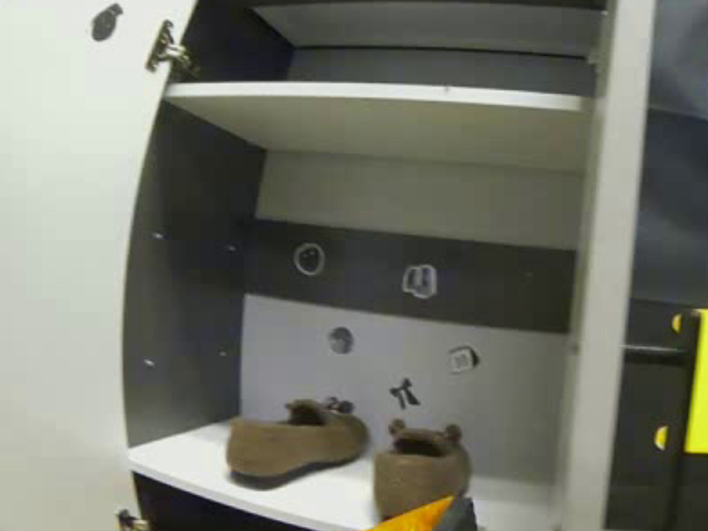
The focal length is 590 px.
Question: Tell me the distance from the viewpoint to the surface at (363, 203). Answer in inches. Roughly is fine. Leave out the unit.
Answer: 31

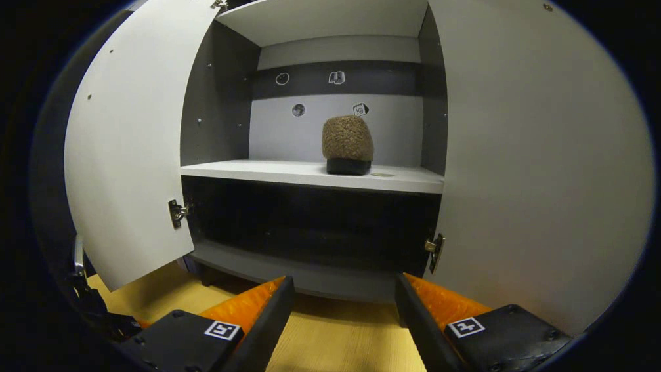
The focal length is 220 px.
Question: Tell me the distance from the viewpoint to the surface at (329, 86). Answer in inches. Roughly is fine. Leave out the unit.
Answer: 20

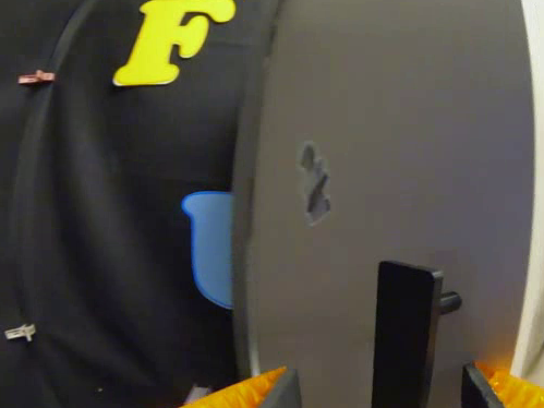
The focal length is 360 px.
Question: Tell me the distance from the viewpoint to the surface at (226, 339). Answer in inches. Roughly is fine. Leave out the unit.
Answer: 33

